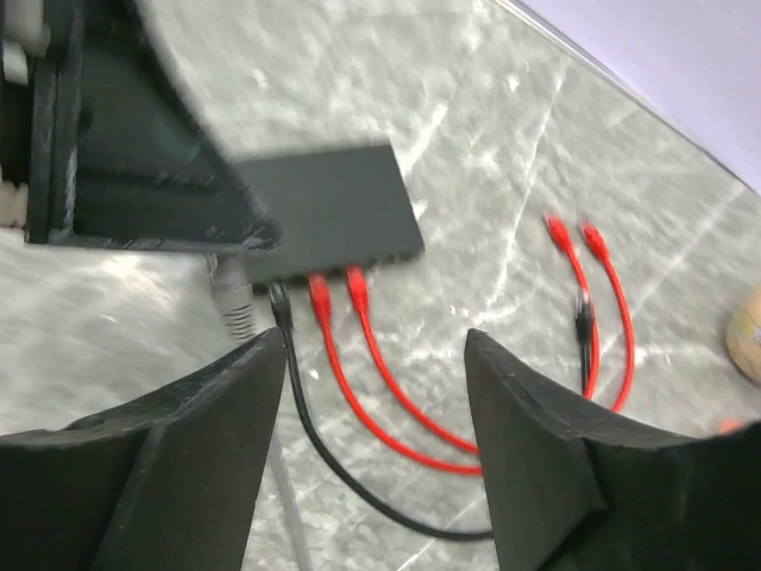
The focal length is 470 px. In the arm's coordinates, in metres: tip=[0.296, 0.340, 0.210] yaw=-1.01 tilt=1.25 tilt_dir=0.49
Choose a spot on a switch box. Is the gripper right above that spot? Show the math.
Switch box: pixel (339, 214)
Where the gripper would land: (323, 407)
Offset right in the image ≈ 0.002 m
Offset up in the image ≈ 0.139 m
Image right, in the arm's axes = (cos(yaw), sin(yaw)) = (cos(-1.01), sin(-1.01)) = (0.532, -0.847)
Image up, in the arm's axes = (-sin(yaw), cos(yaw)) = (0.847, 0.532)
Move = offset right · image right + offset up · image up = 0.002 · (0.532, -0.847) + 0.139 · (0.847, 0.532) = (0.119, 0.072) m
Target = tip + move = (0.296, 0.340) + (0.119, 0.072) = (0.415, 0.412) m
Length of the move = √(0.119² + 0.072²) = 0.139 m
Lined up (within 0.02 m)? 0.139 ≥ 0.02, so no
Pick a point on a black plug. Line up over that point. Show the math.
Black plug: pixel (280, 297)
Where the gripper would land: (323, 407)
Offset right in the image ≈ -0.036 m
Offset up in the image ≈ 0.072 m
Image right, in the arm's axes = (cos(yaw), sin(yaw)) = (cos(-1.01), sin(-1.01)) = (0.532, -0.847)
Image up, in the arm's axes = (-sin(yaw), cos(yaw)) = (0.847, 0.532)
Move = offset right · image right + offset up · image up = -0.036 · (0.532, -0.847) + 0.072 · (0.847, 0.532) = (0.042, 0.069) m
Target = tip + move = (0.296, 0.340) + (0.042, 0.069) = (0.338, 0.409) m
Length of the move = √(0.042² + 0.069²) = 0.081 m
Lined up already (within 0.02 m)? 0.081 ≥ 0.02, so no
